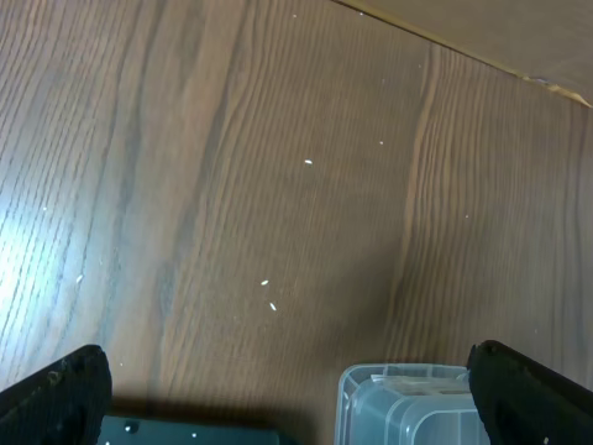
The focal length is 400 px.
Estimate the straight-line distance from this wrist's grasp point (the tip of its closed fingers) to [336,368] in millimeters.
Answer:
269

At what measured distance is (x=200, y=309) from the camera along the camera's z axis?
0.316 meters

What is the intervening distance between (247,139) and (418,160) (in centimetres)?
16.8

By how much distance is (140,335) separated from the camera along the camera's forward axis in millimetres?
301

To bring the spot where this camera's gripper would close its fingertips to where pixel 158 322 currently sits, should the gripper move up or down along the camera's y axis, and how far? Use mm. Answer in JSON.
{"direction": "down", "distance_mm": 43}

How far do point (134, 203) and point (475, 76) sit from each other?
1.192 ft

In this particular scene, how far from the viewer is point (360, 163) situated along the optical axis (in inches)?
14.68

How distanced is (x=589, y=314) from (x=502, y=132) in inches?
8.75

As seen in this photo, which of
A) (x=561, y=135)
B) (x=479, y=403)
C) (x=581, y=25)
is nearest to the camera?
(x=479, y=403)

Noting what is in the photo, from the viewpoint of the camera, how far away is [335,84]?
374 millimetres

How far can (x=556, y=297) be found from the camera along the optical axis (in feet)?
1.410

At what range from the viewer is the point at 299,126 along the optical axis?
35.8 centimetres

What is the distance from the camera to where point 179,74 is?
1.085 ft

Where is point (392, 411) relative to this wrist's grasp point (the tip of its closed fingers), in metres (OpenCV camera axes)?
(0.070, 0.098, 0.186)

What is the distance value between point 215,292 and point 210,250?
0.034 metres

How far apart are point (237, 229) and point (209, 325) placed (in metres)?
0.080

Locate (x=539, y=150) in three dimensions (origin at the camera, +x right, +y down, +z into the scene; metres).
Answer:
(0.266, -0.079, 0.443)

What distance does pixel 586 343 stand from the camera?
1.437 feet

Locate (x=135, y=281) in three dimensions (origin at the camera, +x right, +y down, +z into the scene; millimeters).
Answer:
(-124, 45, 304)

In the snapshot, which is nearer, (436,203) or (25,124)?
(25,124)

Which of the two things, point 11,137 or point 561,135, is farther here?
point 561,135

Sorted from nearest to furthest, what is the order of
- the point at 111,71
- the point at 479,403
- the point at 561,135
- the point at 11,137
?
the point at 479,403 < the point at 11,137 < the point at 111,71 < the point at 561,135

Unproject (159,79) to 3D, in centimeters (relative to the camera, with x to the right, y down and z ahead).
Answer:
(-11.2, -11.7, 32.5)

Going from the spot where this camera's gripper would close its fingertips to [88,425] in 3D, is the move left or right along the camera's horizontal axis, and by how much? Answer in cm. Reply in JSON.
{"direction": "left", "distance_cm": 4.2}

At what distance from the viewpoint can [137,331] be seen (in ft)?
0.986

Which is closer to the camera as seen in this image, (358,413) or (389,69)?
(358,413)

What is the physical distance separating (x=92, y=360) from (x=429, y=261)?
1.129 feet
